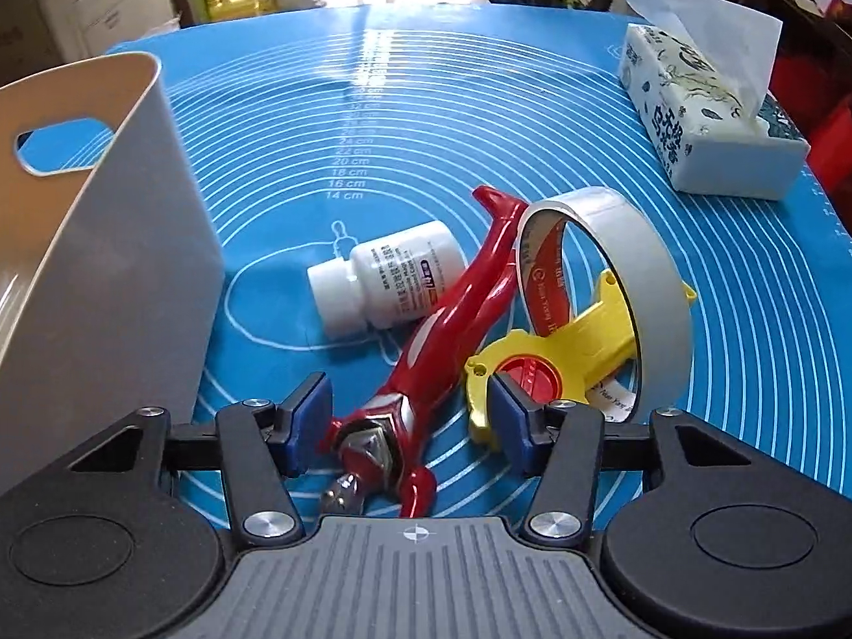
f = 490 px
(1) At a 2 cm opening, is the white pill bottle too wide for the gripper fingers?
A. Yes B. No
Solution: A
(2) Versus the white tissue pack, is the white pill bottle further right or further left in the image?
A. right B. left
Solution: B
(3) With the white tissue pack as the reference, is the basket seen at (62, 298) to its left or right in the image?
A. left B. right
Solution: A
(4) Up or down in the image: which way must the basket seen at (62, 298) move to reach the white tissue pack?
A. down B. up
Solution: B
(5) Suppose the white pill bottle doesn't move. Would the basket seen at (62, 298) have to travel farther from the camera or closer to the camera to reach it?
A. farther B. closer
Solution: A
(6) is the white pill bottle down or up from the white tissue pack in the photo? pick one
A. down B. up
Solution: A
